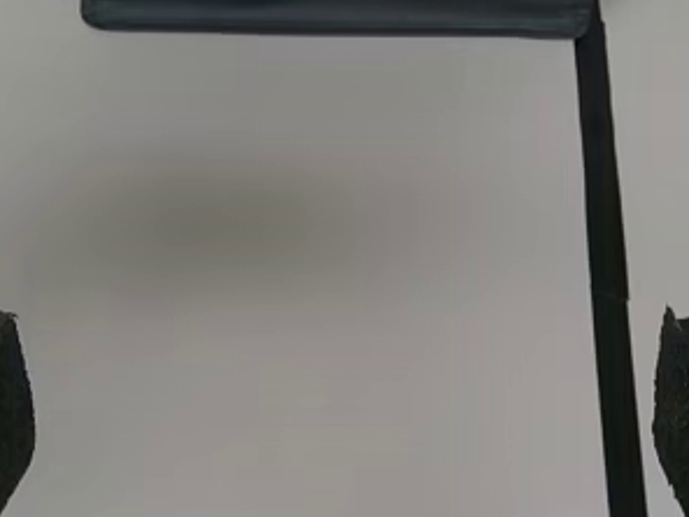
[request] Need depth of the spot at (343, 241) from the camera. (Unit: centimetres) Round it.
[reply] Around 48 cm.
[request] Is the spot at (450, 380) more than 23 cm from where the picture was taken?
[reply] Yes
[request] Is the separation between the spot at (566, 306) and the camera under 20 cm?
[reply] No
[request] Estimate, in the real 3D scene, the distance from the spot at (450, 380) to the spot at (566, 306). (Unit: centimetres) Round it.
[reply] approx 7 cm
